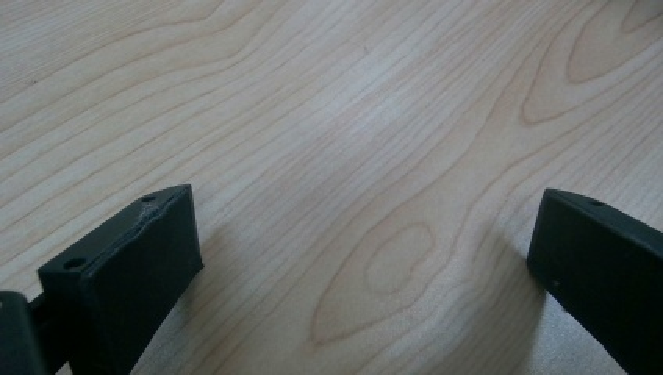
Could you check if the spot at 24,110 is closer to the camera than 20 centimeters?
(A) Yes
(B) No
(A) Yes
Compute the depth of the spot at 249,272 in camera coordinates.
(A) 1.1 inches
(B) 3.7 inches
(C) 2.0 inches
(B) 3.7 inches
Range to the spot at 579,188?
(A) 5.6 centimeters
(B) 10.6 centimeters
(B) 10.6 centimeters
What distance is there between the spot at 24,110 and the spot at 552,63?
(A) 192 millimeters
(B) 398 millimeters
(A) 192 millimeters
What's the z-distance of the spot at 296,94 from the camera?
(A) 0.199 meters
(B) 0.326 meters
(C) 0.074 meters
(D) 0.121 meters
(D) 0.121 meters
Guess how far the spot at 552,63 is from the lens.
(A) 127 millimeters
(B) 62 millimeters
(A) 127 millimeters
